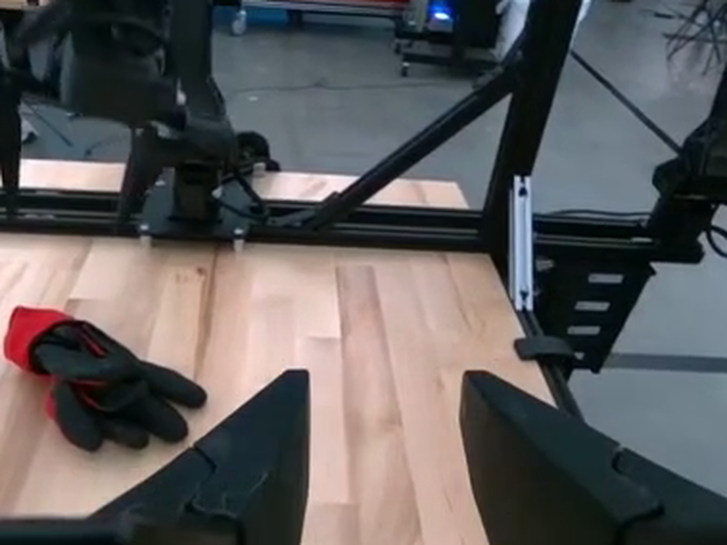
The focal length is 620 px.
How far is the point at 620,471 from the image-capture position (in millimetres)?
68

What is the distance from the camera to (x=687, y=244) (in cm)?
81.8

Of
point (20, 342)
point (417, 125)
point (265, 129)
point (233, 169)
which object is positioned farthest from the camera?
point (417, 125)

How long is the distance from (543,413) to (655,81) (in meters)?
4.88

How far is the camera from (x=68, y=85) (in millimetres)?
345

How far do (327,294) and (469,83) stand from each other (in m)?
3.64

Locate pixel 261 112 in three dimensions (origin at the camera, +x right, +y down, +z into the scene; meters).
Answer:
(-0.542, -0.845, 3.293)

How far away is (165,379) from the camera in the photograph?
520 millimetres

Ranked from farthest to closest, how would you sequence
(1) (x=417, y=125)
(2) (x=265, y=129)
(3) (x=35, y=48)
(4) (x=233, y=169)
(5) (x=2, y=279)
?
(1) (x=417, y=125) > (2) (x=265, y=129) > (4) (x=233, y=169) > (5) (x=2, y=279) > (3) (x=35, y=48)

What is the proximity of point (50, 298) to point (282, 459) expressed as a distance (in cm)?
61.8

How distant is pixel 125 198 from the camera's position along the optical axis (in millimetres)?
436

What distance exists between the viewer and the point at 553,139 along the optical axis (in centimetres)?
342.0

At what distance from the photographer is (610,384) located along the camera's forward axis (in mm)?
1875

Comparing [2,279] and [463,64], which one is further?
[463,64]

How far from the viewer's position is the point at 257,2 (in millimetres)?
4361

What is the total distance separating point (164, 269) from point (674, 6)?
242.50 inches

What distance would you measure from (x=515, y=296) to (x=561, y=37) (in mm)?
273

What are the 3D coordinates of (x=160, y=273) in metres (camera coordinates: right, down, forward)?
(-0.223, 0.001, 0.669)

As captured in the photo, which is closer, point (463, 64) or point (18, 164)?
point (18, 164)

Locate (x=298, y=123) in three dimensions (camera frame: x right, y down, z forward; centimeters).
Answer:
(-34.1, -76.6, 322.6)

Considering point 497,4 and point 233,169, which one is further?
point 497,4

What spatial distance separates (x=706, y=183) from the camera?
2.466ft

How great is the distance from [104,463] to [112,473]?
1.1cm
